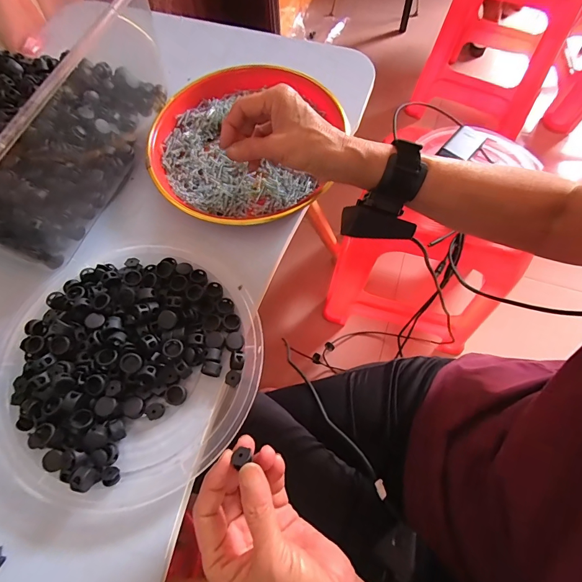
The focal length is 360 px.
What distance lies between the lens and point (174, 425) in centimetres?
30.7

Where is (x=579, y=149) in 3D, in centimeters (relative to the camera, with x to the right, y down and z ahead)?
(130.3, -64.0, 160.5)

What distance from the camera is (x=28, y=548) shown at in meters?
0.271

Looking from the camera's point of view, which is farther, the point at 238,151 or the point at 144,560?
the point at 238,151

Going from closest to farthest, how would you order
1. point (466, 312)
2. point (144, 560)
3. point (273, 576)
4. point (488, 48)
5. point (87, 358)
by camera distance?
point (273, 576)
point (144, 560)
point (87, 358)
point (466, 312)
point (488, 48)

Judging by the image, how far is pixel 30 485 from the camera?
0.915 ft

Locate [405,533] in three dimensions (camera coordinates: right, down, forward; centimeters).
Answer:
(8.2, 17.3, 25.5)

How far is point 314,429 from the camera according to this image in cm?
43.4

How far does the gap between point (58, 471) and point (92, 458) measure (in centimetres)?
3.0

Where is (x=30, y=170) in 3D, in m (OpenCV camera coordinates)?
(-0.268, -0.123, 0.366)

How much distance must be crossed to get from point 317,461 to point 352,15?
184.2 centimetres

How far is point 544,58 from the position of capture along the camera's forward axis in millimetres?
1118

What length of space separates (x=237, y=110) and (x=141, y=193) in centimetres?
16.1

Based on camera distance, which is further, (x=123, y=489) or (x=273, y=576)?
(x=123, y=489)

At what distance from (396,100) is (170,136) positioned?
1.602 meters

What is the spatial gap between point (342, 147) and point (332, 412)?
0.297 m

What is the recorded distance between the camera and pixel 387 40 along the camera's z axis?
153.6 cm

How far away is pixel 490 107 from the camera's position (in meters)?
1.229

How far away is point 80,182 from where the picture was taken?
37.0 centimetres

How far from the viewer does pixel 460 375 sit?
1.208 ft

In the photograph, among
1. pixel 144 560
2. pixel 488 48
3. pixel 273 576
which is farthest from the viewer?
pixel 488 48

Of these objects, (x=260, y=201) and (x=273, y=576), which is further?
(x=260, y=201)

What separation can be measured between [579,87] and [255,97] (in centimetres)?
147.9
